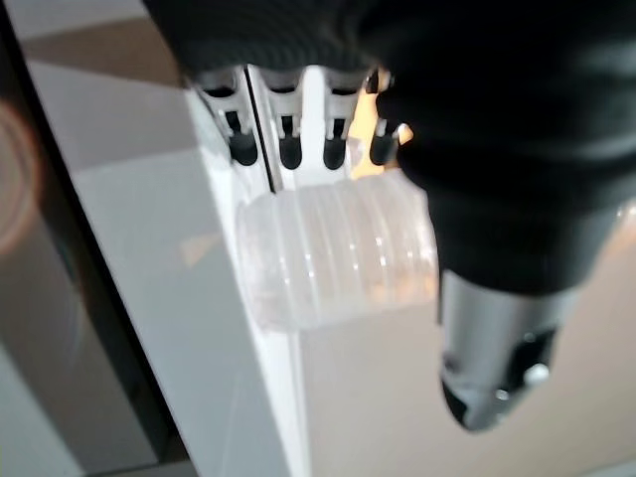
The spot at (176, 143) sits 4 inches from the camera.
Measured from the camera, the spot at (37, 136) is 4 inches away.
Of the spot at (124, 32) and the spot at (238, 342), the one farther from the camera is the spot at (238, 342).
